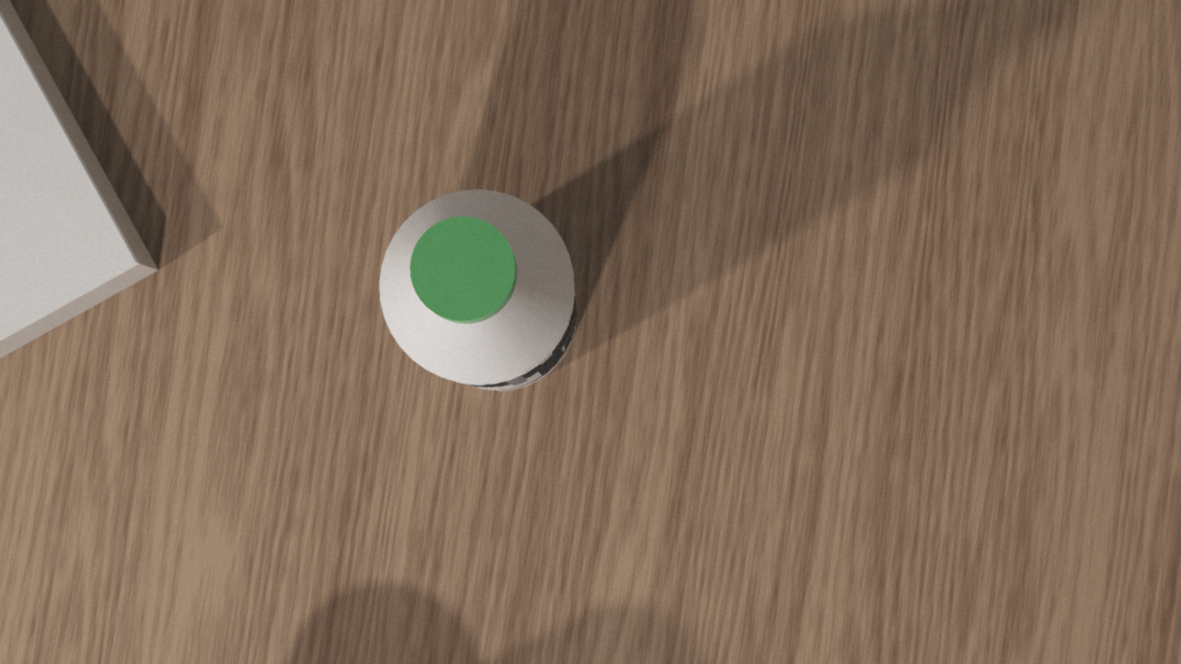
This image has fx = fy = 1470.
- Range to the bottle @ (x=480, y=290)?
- Approximately 16.4 inches
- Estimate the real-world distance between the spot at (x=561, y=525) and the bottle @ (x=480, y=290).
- Approximately 7.9 inches
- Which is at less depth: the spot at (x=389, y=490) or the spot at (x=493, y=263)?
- The spot at (x=493, y=263)
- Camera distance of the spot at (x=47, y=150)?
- Approximately 22.7 inches
